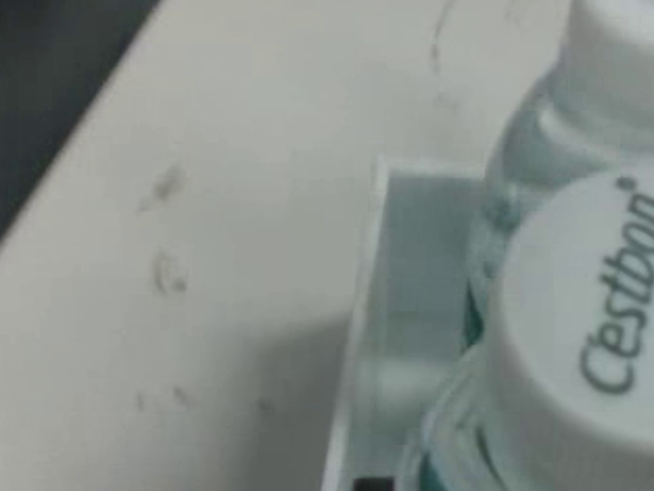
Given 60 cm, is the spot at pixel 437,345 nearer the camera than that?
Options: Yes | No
Yes

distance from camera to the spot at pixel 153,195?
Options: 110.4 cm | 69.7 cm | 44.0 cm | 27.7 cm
44.0 cm

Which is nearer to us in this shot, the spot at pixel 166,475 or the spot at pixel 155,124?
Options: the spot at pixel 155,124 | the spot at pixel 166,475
the spot at pixel 166,475

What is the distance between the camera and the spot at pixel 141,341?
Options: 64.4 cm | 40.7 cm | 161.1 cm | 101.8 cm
40.7 cm

